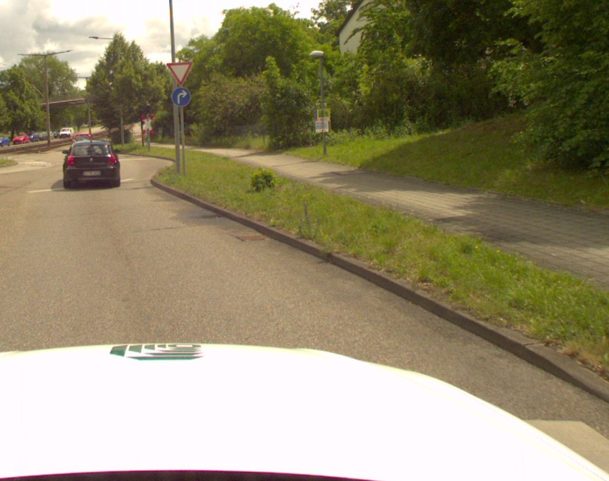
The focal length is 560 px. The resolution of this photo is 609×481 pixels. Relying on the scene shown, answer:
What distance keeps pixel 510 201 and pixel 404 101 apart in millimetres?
17370

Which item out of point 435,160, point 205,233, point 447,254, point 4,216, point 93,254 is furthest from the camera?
point 435,160

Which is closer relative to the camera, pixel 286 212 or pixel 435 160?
pixel 286 212

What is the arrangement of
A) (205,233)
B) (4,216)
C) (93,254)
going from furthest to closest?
(4,216) > (205,233) > (93,254)

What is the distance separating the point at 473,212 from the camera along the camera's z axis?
950 centimetres

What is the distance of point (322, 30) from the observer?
78942 mm

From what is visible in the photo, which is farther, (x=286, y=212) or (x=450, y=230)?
(x=286, y=212)

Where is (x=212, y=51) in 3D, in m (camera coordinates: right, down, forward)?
(-7.12, -14.50, 42.34)

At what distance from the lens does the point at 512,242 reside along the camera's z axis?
748cm

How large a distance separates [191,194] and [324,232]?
224 inches

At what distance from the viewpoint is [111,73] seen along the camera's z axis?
44593 millimetres

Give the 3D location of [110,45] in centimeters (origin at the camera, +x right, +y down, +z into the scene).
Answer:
(-1638, -1628, 4395)

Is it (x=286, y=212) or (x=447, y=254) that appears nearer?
(x=447, y=254)

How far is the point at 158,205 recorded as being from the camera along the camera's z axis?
39.1ft

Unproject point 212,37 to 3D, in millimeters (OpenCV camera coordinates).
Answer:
(-7354, -16338, 44189)

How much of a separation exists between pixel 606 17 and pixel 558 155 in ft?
8.24

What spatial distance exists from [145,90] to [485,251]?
1322 inches

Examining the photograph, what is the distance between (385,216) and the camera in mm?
8615

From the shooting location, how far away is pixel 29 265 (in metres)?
6.31

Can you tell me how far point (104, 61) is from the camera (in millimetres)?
43128

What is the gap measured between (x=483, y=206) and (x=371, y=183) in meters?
4.00

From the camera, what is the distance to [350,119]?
27614mm

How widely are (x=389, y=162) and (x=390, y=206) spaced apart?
6.43 m
